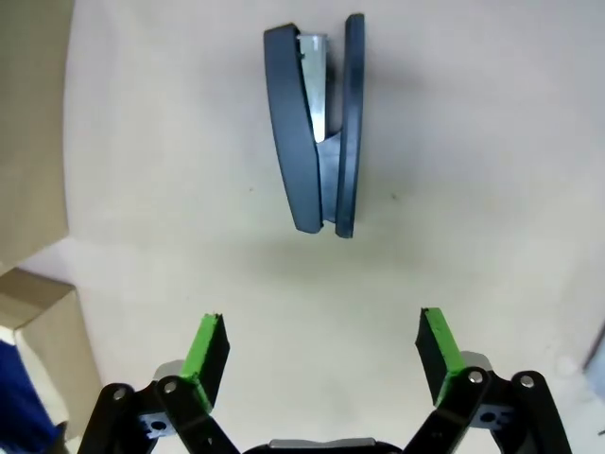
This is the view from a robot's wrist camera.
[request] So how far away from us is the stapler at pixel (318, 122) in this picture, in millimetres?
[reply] 172 millimetres
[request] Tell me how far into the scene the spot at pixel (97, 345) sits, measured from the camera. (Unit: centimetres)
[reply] 27.6 centimetres
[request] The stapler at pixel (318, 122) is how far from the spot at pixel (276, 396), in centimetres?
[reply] 21.9 centimetres
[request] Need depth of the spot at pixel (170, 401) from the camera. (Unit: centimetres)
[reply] 9.3 centimetres
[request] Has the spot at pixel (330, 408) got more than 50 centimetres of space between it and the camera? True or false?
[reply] false
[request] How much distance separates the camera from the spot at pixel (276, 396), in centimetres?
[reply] 26.8 centimetres
